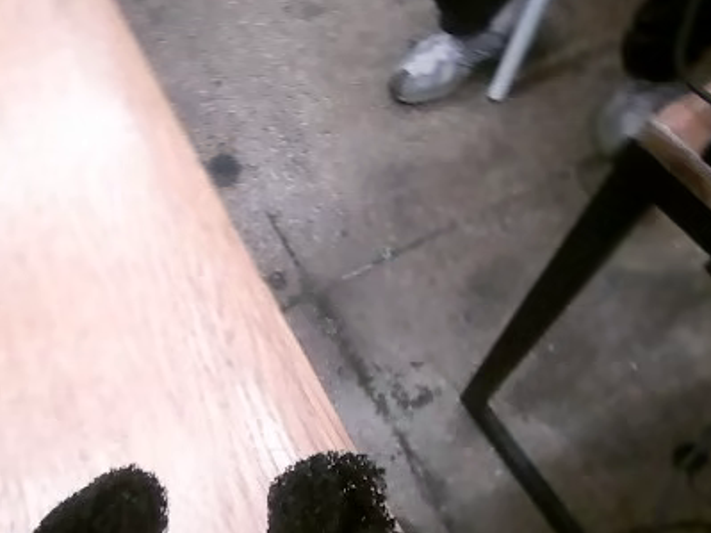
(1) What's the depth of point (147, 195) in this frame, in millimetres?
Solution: 257 mm
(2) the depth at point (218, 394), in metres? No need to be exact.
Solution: 0.21 m
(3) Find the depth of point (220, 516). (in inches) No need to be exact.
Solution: 8 in
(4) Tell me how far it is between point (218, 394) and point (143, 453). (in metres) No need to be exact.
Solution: 0.03 m
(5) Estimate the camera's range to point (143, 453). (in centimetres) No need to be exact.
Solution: 20 cm
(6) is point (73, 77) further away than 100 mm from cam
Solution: yes
